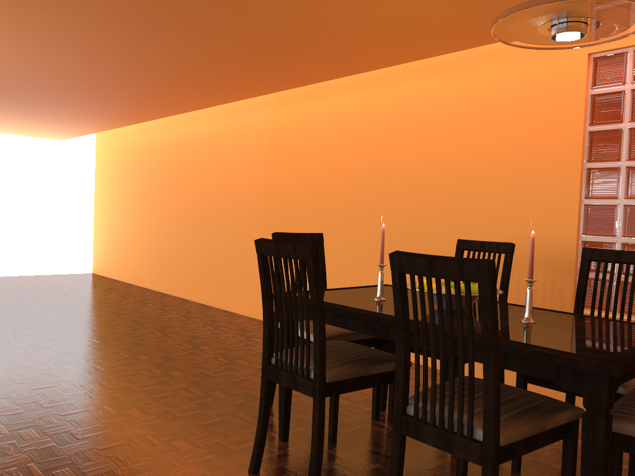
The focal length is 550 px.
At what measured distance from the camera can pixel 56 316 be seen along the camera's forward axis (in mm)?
4381

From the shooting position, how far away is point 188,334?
391 centimetres

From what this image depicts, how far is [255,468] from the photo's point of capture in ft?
6.09

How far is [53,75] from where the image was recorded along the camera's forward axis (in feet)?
11.6

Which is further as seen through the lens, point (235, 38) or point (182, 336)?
point (182, 336)

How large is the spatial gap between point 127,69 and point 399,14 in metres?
1.82

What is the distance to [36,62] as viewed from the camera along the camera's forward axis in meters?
3.22

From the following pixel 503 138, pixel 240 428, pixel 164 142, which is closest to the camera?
pixel 240 428

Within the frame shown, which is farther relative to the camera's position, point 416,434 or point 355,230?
point 355,230

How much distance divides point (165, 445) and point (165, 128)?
14.4ft

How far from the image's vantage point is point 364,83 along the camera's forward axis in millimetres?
3718

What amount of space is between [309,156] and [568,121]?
1.92 metres

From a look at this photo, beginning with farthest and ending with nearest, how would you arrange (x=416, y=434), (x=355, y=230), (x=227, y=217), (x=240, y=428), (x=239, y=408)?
(x=227, y=217) → (x=355, y=230) → (x=239, y=408) → (x=240, y=428) → (x=416, y=434)

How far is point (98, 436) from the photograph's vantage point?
2.12 meters

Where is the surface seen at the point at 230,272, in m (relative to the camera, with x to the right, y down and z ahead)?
(-0.78, 0.31, 4.91)

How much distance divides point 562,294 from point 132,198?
5087 mm

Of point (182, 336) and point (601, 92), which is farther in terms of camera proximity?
point (182, 336)

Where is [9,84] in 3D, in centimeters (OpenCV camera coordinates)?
(-216, -107, 385)

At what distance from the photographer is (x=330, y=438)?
213 centimetres

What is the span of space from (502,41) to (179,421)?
190cm

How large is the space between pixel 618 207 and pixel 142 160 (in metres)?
5.06

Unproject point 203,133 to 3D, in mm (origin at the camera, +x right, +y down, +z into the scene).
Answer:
(-1097, -1002, 5275)

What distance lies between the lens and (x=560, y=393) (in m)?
2.73
